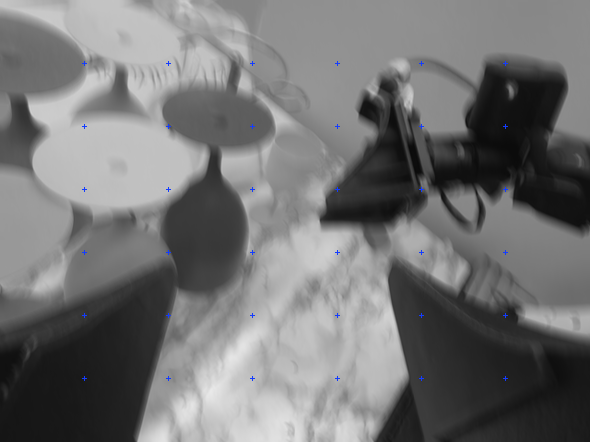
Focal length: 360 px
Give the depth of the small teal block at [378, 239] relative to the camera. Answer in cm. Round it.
70cm

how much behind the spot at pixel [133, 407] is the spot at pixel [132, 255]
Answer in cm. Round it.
13cm

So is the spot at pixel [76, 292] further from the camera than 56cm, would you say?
No

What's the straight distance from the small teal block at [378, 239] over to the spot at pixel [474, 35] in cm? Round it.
40cm

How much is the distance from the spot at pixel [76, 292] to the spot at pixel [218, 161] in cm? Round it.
13cm

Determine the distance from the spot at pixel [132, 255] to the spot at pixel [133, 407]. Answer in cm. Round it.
14cm

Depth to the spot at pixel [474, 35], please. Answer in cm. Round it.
63cm

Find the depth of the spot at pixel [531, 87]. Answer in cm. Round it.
30cm

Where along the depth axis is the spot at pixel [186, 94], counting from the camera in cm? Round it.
25cm

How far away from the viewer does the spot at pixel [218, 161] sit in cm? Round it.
27cm

